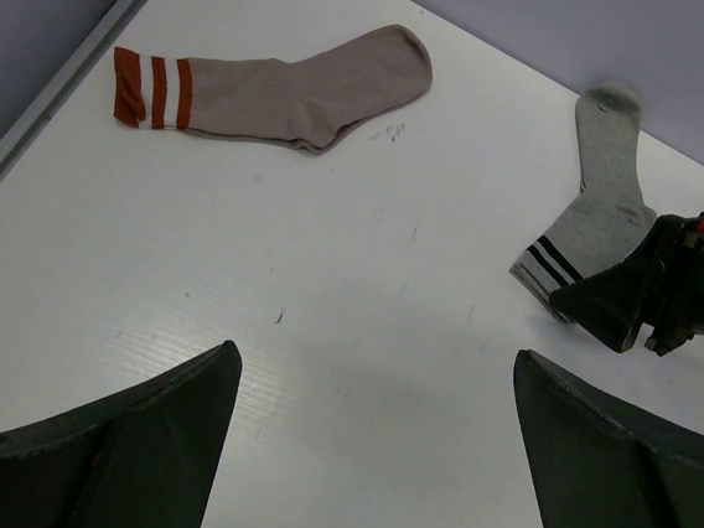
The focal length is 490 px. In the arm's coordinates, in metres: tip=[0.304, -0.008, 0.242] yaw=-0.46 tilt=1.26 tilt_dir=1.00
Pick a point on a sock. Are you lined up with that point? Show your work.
Sock: pixel (306, 104)
Where the gripper would land if lowered vertically: (284, 429)
Offset right in the image ≈ -0.009 m (measured parallel to the ground, though from here the point appears right of the landing spot)
Offset up in the image ≈ 0.279 m
Image right, in the arm's axes = (cos(yaw), sin(yaw)) = (cos(-0.46), sin(-0.46)) = (0.896, -0.444)
Image up, in the arm's axes = (-sin(yaw), cos(yaw)) = (0.444, 0.896)
Move = offset right * image right + offset up * image up = -0.009 * (0.896, -0.444) + 0.279 * (0.444, 0.896) = (0.116, 0.254) m
New position = tip + move = (0.304, -0.008) + (0.116, 0.254) = (0.420, 0.246) m
Length of the move = sqrt(0.116^2 + 0.254^2) = 0.279 m
Lined up (within 0.02 m)? 0.279 >= 0.02, so no
